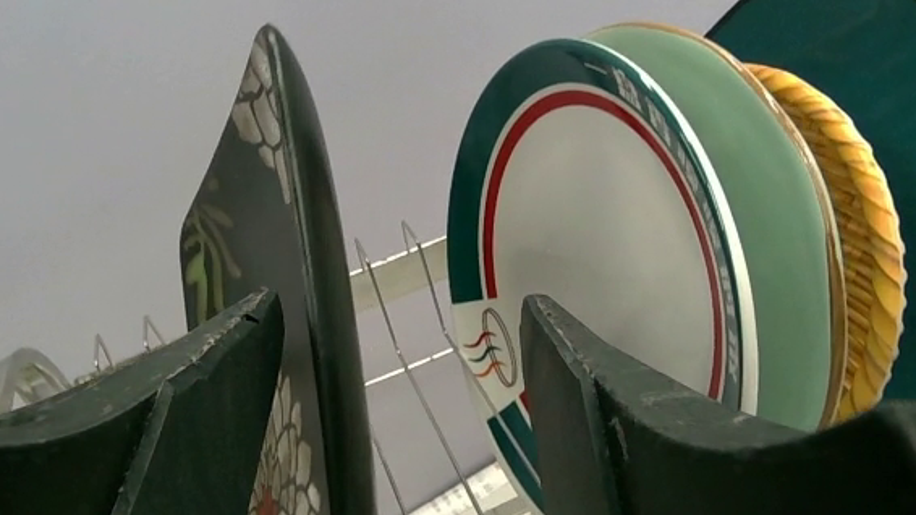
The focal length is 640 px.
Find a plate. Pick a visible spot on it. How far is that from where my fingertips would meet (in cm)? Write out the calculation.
Where the fingertips would meet: pixel (398, 307), depth ≈ 14.9 cm
Plate: pixel (766, 180), depth ≈ 18.2 cm
Ahead = object depth - fingertip depth = 18.2 - 14.9 = 3.3 cm
Right of the fingertips ≈ 10.5 cm
Down from the fingertips ≈ -3.3 cm
Straight-line distance = √(ahead² + right² + down²) = √(3.3² + 10.5² + (-3.3)²) = 11.5 cm
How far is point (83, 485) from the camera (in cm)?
6.6
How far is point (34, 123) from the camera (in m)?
0.36
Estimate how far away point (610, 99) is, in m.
0.22
